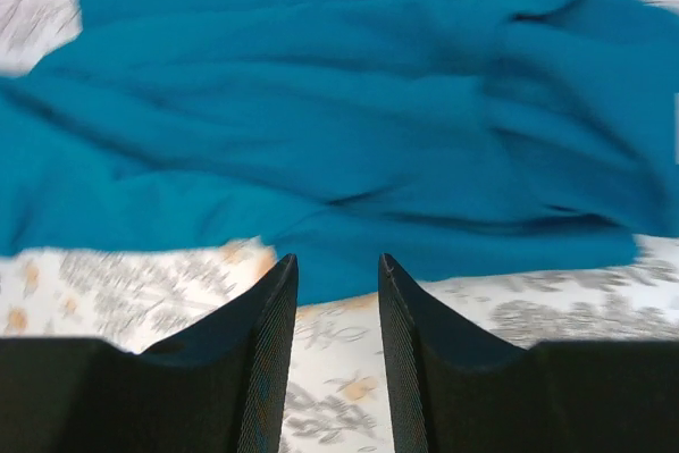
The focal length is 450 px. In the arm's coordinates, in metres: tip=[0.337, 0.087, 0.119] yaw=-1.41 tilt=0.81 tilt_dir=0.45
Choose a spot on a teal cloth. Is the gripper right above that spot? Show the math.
Teal cloth: pixel (443, 101)
Spot straight below the gripper: (385, 227)
Offset right in the image ≈ 0.029 m
Offset up in the image ≈ 0.060 m
Image right, in the arm's axes = (cos(yaw), sin(yaw)) = (cos(-1.41), sin(-1.41)) = (0.160, -0.987)
Image up, in the arm's axes = (-sin(yaw), cos(yaw)) = (0.987, 0.160)
Move = offset right * image right + offset up * image up = 0.029 * (0.160, -0.987) + 0.060 * (0.987, 0.160) = (0.064, -0.019) m
New position = tip + move = (0.337, 0.087) + (0.064, -0.019) = (0.401, 0.068) m
Length of the move = sqrt(0.064^2 + (-0.019)^2) = 0.067 m
Lined up (within 0.02 m)? 0.067 >= 0.02, so no
